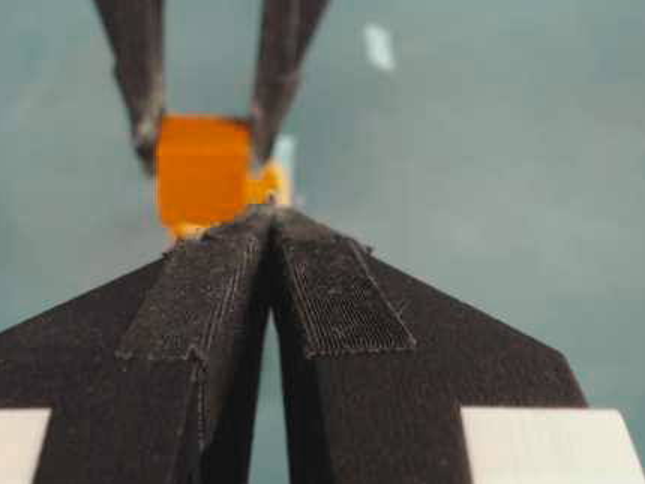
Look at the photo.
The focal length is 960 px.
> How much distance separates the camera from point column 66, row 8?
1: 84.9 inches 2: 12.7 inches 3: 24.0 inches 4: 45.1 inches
3
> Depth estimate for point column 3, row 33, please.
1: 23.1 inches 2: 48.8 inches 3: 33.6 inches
1
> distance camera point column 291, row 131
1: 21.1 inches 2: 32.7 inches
1
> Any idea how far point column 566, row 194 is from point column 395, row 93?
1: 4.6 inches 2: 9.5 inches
1
